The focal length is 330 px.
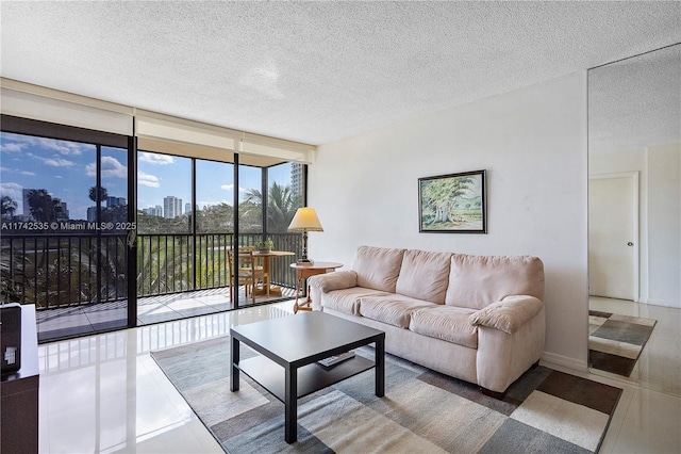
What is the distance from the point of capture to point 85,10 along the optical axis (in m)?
1.97

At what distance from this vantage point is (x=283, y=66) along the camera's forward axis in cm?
265

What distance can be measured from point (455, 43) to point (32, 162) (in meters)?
3.92

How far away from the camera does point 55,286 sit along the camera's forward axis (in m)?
3.45

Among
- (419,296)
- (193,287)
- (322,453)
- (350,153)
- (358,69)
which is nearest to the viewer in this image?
(322,453)

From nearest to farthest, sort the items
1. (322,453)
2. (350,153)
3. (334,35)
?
(322,453)
(334,35)
(350,153)

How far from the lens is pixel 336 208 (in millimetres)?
5000

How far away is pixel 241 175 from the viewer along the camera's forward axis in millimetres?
5176

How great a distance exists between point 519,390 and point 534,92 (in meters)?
2.51

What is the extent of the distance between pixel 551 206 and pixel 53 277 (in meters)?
4.94

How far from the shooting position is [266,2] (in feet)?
6.21

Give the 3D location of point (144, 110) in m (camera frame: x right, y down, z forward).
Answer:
(-2.18, -1.29, 3.64)

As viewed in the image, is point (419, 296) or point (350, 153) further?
point (350, 153)

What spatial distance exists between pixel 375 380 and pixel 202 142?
3464 millimetres

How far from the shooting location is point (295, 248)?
5934 mm

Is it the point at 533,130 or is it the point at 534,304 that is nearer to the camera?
the point at 534,304

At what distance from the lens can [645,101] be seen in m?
2.59

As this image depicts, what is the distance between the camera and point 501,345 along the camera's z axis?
7.11ft

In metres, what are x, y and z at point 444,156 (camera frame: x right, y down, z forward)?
(1.15, -0.78, 3.63)

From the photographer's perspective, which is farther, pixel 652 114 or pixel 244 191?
pixel 244 191

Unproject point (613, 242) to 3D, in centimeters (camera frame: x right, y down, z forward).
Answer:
(220, 12, 264)

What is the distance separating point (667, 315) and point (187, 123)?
496 centimetres

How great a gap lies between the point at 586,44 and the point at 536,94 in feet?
2.13
